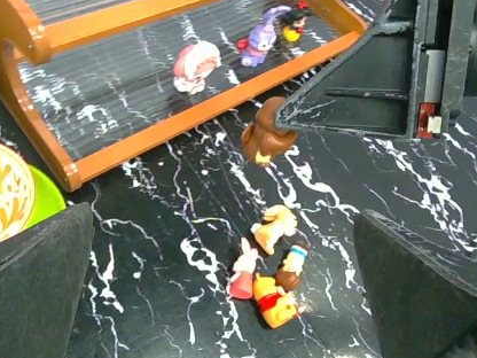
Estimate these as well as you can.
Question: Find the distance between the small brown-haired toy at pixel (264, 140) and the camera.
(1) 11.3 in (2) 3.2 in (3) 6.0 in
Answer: (1) 11.3 in

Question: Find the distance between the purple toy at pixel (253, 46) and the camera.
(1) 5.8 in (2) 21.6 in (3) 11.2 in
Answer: (2) 21.6 in

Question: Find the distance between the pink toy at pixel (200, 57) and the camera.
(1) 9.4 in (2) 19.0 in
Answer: (2) 19.0 in

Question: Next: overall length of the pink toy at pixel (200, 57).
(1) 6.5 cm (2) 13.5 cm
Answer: (1) 6.5 cm

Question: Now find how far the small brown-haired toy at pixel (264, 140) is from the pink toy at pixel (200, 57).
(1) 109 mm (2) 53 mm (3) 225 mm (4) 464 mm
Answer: (3) 225 mm

